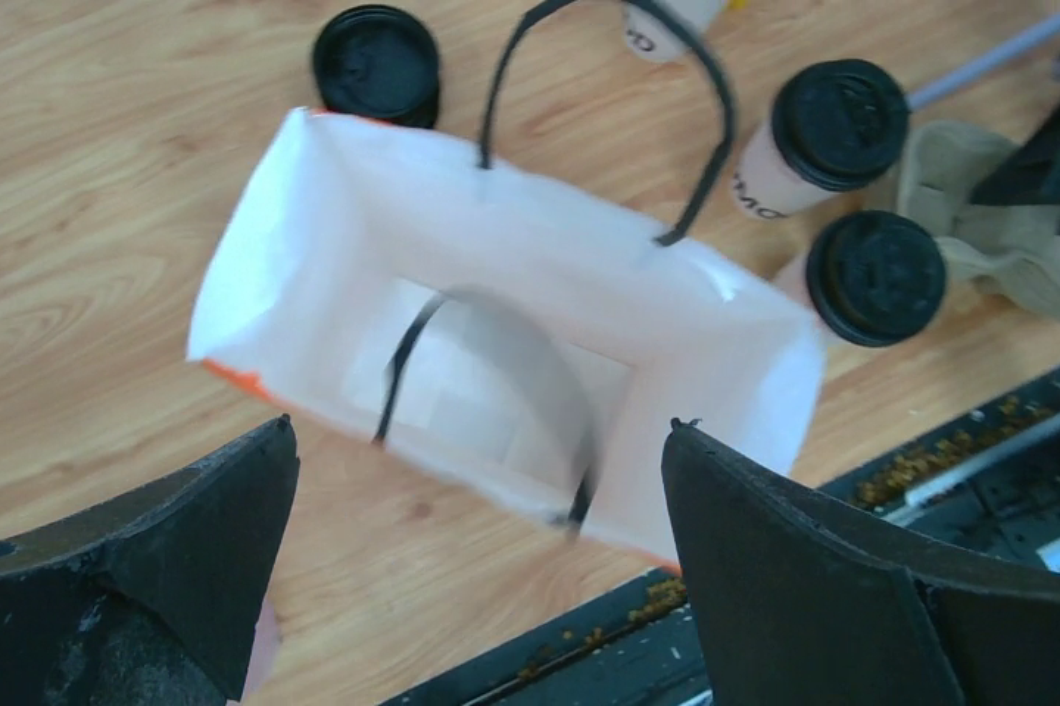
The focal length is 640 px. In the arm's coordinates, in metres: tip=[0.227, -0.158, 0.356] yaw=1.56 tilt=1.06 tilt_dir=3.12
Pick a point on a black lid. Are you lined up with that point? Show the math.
Black lid: at (376, 52)
Spot straight below the gripper: (469, 458)
Offset right in the image ≈ -0.074 m
Offset up in the image ≈ 0.291 m
Image right, in the arm's axes = (cos(yaw), sin(yaw)) = (cos(1.56), sin(1.56)) = (0.011, 1.000)
Image up, in the arm's axes = (-sin(yaw), cos(yaw)) = (-1.000, 0.011)
Move = offset right × image right + offset up × image up = -0.074 × (0.011, 1.000) + 0.291 × (-1.000, 0.011) = (-0.292, -0.071) m
Goal = tip + move = (0.227, -0.158) + (-0.292, -0.071) = (-0.065, -0.229) m
Distance to move = √((-0.292)² + (-0.071)²) = 0.301 m
Lined up (within 0.02 m)? 0.301 ≥ 0.02, so no
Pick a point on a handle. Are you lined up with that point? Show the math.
Handle: at (670, 236)
Spot straight below the gripper: (469, 458)
Offset right in the image ≈ 0.074 m
Offset up in the image ≈ 0.081 m
Image right, in the arm's axes = (cos(yaw), sin(yaw)) = (cos(1.56), sin(1.56)) = (0.011, 1.000)
Image up, in the arm's axes = (-sin(yaw), cos(yaw)) = (-1.000, 0.011)
Move = offset right × image right + offset up × image up = 0.074 × (0.011, 1.000) + 0.081 × (-1.000, 0.011) = (-0.080, 0.075) m
Goal = tip + move = (0.227, -0.158) + (-0.080, 0.075) = (0.147, -0.083) m
Distance to move = √((-0.080)² + 0.075²) = 0.110 m
Lined up (within 0.02 m)? 0.110 ≥ 0.02, so no
